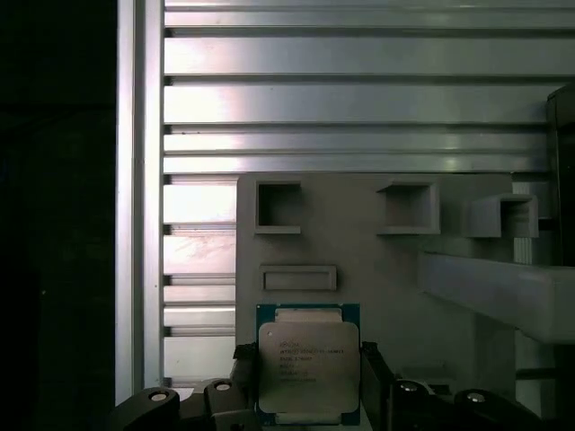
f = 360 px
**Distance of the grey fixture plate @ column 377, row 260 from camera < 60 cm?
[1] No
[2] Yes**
[2] Yes

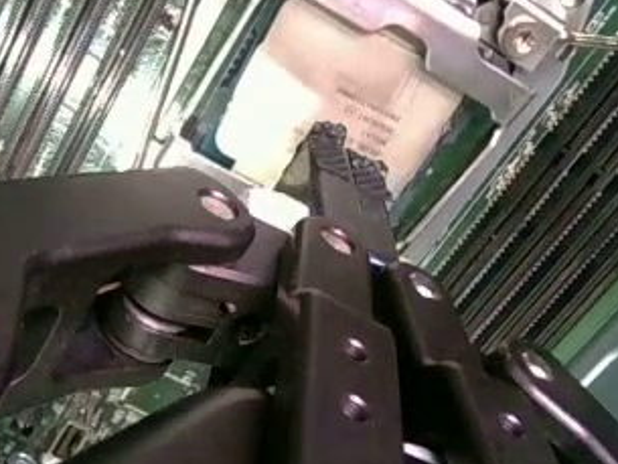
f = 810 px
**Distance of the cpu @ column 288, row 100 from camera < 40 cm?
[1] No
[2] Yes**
[2] Yes

